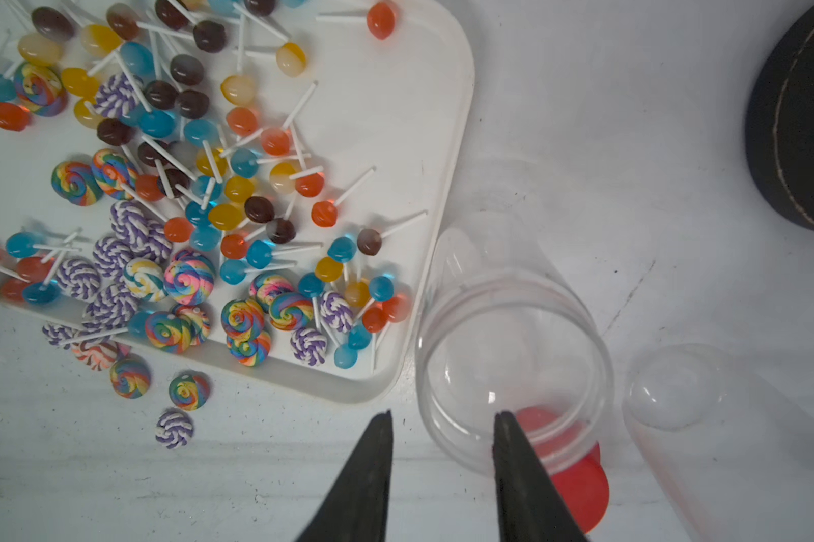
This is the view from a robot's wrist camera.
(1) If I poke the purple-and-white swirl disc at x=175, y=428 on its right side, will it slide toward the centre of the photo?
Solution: no
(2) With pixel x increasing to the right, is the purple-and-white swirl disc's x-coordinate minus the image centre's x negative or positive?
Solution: negative
